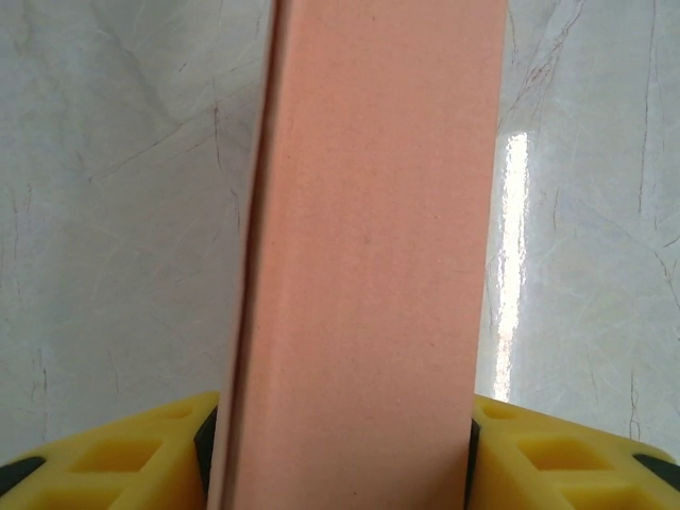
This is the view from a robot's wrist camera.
Checking: how far is the paper box located at <367, 256> from my camera right now?
2.6 in
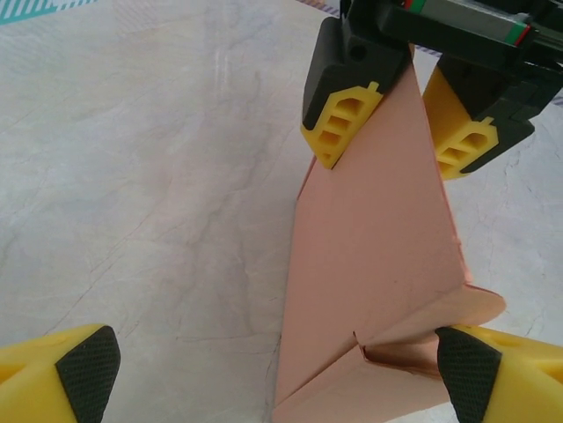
Checking: how far is the box located at <369, 256> from my camera right now?
4.4 in
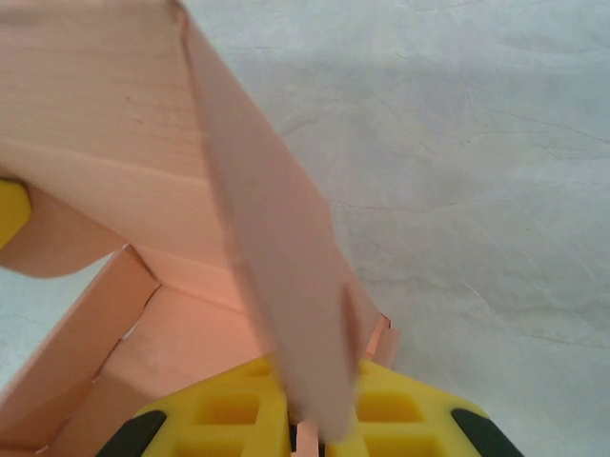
Checking: how far is the spot at pixel <585, 107> from my camera right now?
7.5 in
